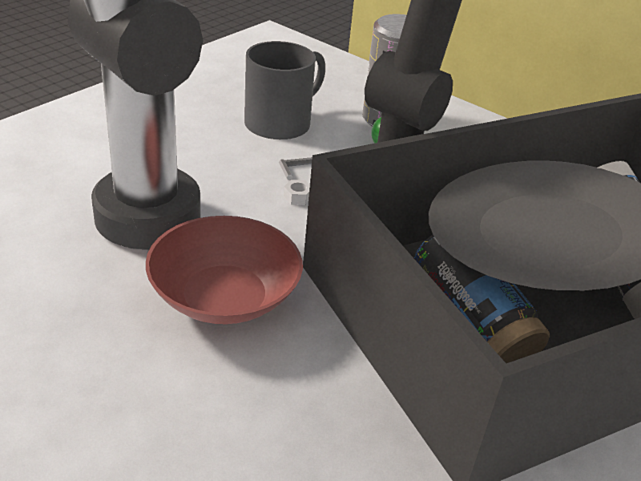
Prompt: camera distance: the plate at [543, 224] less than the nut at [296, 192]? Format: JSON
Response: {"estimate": true}

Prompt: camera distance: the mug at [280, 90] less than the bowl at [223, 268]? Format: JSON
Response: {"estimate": false}

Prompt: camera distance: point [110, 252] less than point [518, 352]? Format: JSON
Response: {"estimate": false}

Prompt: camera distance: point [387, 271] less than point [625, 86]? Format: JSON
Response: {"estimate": true}

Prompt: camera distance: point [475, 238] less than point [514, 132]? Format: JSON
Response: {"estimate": true}

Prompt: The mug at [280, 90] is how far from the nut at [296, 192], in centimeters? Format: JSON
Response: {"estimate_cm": 13.6}

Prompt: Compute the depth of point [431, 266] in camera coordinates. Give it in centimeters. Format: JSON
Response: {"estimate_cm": 61.1}

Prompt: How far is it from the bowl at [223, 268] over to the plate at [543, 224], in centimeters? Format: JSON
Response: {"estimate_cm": 27.8}

